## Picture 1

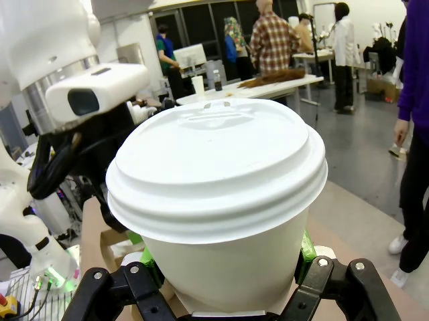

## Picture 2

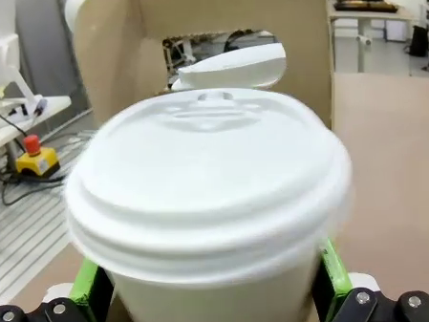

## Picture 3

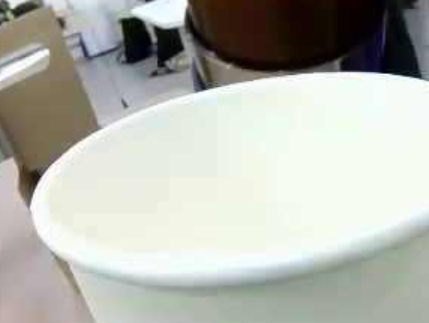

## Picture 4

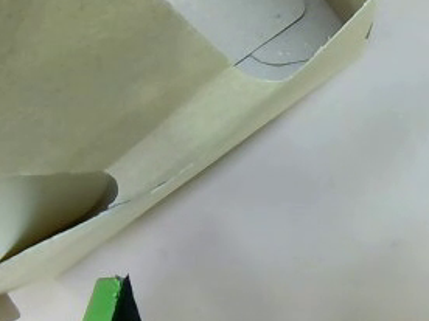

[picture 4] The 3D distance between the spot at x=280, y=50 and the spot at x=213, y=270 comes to 0.1 m.
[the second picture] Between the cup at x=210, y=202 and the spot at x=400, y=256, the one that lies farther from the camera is the spot at x=400, y=256.
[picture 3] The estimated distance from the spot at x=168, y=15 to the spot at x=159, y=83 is 2.4 m.
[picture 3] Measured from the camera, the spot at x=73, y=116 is 0.5 m away.
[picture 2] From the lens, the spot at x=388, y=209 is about 0.3 m away.
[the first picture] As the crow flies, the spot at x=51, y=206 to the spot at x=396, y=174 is 3.4 m.
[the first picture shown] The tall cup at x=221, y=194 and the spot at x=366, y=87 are 5.4 m apart.
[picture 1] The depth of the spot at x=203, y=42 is 5.7 m.
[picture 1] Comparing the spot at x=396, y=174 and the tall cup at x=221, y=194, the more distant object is the spot at x=396, y=174.
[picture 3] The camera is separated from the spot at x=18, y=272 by 0.5 m.
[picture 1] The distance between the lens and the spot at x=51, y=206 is 2.0 m.
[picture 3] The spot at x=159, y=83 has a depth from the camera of 3.9 m.
